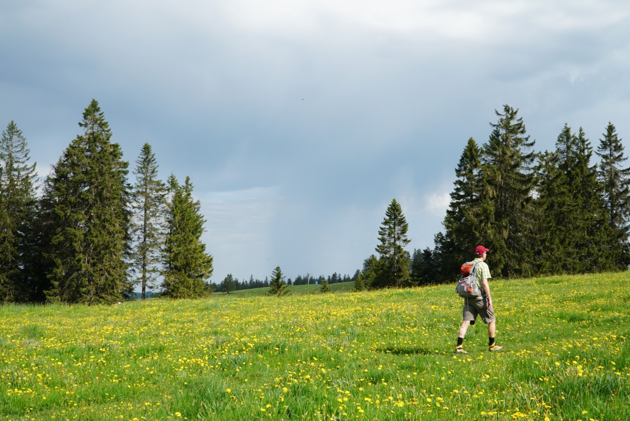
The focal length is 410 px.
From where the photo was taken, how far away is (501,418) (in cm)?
439

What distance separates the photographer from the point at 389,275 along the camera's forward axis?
59.4m

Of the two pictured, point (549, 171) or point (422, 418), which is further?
point (549, 171)

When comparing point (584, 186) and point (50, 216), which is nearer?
point (50, 216)

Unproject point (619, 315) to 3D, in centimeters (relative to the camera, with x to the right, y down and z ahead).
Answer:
(887, 306, 1211)

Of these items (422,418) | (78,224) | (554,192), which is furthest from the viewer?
(554,192)

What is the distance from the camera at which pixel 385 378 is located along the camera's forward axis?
6896mm

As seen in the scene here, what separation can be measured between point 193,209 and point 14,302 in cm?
2171

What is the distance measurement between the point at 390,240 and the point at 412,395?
55.7m

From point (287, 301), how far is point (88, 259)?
22.8 meters

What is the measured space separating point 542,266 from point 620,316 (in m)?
35.7

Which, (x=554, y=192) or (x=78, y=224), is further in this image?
(x=554, y=192)

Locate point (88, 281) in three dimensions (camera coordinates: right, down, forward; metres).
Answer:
(-19.95, 6.29, 36.23)

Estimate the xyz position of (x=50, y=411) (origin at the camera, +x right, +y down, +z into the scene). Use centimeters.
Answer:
(-402, 304, 624)

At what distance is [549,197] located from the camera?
46934mm

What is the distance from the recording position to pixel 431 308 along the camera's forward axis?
1637cm

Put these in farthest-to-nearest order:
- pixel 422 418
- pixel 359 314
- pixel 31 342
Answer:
pixel 359 314 > pixel 31 342 > pixel 422 418

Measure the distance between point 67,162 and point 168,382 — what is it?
1502 inches

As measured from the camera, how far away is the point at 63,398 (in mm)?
6688

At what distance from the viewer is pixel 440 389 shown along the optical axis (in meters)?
5.87

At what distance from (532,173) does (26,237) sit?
5307 centimetres

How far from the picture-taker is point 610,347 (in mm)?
7633

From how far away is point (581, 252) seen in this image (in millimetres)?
47235
